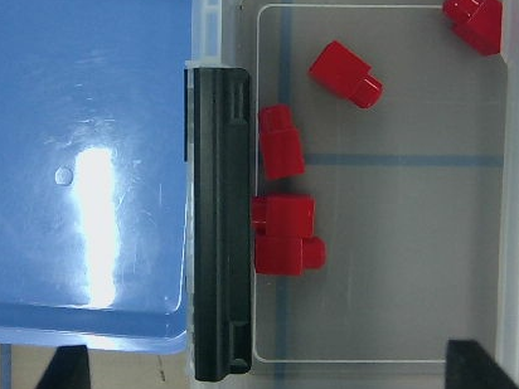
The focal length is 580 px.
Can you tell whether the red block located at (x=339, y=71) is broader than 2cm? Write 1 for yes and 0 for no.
1
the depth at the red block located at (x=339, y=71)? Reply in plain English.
The red block located at (x=339, y=71) sits 46.3cm from the camera.
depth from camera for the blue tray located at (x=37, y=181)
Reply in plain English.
The depth of the blue tray located at (x=37, y=181) is 50.0cm.
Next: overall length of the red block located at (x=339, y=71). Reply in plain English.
The estimated length of the red block located at (x=339, y=71) is 5.7cm.
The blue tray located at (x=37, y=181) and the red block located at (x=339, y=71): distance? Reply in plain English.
The straight-line distance between the blue tray located at (x=37, y=181) and the red block located at (x=339, y=71) is 26.9cm.
